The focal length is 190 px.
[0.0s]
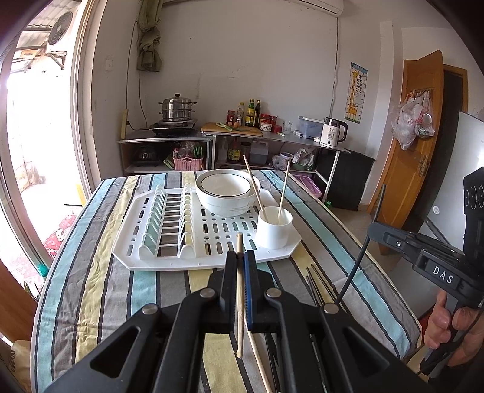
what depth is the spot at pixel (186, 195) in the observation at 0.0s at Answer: The range from the camera to the spot at pixel (186, 195) in the observation at 0.0s is 48.8 cm.
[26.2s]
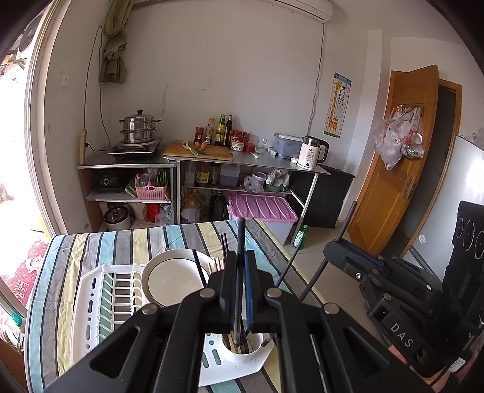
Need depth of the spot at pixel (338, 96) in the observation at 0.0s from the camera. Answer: The spot at pixel (338, 96) in the observation at 0.0s has a depth from the camera of 142.8 cm.
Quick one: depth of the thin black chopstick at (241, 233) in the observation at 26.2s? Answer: The thin black chopstick at (241, 233) in the observation at 26.2s sits 13.8 cm from the camera.
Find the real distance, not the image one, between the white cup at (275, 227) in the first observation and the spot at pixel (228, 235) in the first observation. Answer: The distance from the white cup at (275, 227) in the first observation to the spot at pixel (228, 235) in the first observation is 10.9 cm.
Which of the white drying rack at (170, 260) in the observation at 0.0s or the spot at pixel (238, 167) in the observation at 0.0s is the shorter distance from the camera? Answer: Of the white drying rack at (170, 260) in the observation at 0.0s and the spot at pixel (238, 167) in the observation at 0.0s, the camera is closer to the white drying rack at (170, 260) in the observation at 0.0s.
